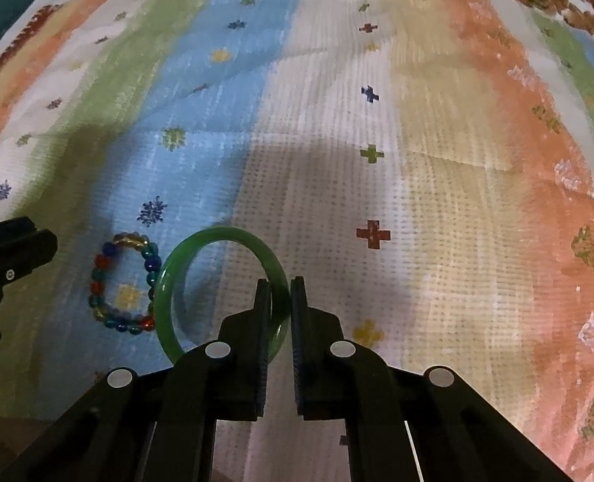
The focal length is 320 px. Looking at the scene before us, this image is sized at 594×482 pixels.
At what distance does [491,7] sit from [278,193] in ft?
1.538

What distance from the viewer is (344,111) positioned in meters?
0.213

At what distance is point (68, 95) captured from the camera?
0.246 metres

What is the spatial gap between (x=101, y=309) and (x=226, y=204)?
105 mm

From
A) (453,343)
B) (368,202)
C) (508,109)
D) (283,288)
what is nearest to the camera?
(283,288)

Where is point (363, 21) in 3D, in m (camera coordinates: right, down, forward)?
(0.074, -0.232, 0.271)

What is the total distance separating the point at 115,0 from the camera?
0.336 meters

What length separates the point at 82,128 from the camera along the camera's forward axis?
225 millimetres

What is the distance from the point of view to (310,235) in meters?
0.180

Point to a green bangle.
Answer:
[168,288]

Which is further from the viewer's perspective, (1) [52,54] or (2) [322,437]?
(1) [52,54]

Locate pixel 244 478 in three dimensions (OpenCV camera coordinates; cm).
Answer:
(-2.6, 12.7, 13.1)

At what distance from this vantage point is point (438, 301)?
0.163 meters

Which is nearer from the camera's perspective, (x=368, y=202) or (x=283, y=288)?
(x=283, y=288)

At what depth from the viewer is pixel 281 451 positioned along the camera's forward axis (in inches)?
5.32

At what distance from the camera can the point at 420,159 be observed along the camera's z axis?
0.199 metres

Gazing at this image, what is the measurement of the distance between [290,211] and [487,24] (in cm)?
39.1

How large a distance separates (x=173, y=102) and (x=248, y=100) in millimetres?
66
